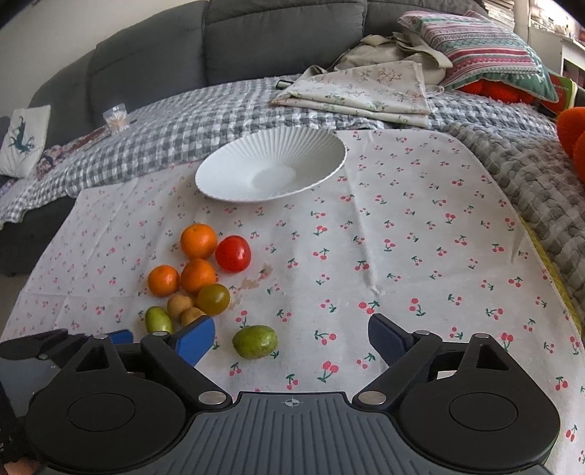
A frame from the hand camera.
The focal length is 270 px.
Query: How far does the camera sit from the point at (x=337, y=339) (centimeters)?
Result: Close to 21.4 centimeters.
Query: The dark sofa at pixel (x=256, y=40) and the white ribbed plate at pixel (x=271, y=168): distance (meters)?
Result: About 0.678 meters, straight-line.
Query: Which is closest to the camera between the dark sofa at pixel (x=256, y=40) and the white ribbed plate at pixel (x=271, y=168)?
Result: It looks like the white ribbed plate is nearer.
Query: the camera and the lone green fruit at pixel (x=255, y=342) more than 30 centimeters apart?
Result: No
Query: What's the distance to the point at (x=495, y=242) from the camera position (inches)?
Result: Roughly 9.4 inches.
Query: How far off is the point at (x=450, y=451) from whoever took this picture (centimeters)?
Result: Maybe 3.5 centimeters.
